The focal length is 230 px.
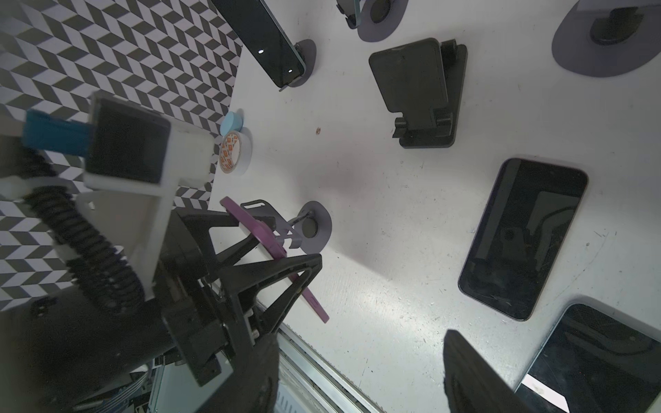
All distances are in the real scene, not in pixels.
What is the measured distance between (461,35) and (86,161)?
1.178ft

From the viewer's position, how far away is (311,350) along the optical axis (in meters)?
0.374

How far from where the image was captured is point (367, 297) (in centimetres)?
32.5

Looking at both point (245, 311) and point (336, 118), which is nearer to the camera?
point (245, 311)

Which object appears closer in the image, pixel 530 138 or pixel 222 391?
pixel 222 391

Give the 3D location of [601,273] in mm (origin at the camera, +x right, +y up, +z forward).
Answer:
(218, -45, 204)

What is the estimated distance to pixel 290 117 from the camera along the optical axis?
0.445m

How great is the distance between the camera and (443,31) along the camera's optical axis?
296 millimetres

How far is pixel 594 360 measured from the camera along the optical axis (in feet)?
0.649

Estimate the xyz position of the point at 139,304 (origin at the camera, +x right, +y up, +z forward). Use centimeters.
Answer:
(-11.4, -4.3, 12.1)

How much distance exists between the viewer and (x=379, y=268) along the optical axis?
318 mm

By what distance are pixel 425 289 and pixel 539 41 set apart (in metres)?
0.280

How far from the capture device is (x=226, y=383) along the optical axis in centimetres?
6.7

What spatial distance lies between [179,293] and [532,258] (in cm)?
28.8

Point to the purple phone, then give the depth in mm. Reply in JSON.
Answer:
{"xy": [266, 238], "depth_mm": 161}

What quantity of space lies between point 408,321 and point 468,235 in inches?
4.89

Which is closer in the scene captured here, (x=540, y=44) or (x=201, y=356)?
(x=201, y=356)

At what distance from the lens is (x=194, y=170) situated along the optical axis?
12.6 centimetres
